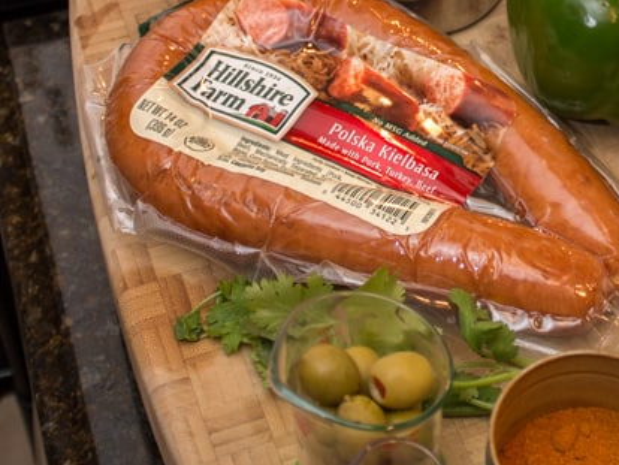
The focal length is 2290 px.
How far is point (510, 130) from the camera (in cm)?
91.6
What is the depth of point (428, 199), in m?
0.892
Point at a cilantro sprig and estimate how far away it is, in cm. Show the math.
Location: (284, 293)
Opposite edges: (181, 314), (524, 361)
Span in the image = √((524 − 181)² + (361 − 314)²) = 346 px
Actual span ≈ 13.0 cm
Distance = focal length × actual span ÷ span in the image = 2290 × 13.0 ÷ 346 = 86.0 cm
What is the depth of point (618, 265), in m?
0.882
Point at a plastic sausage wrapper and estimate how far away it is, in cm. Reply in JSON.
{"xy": [367, 160], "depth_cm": 90.0}
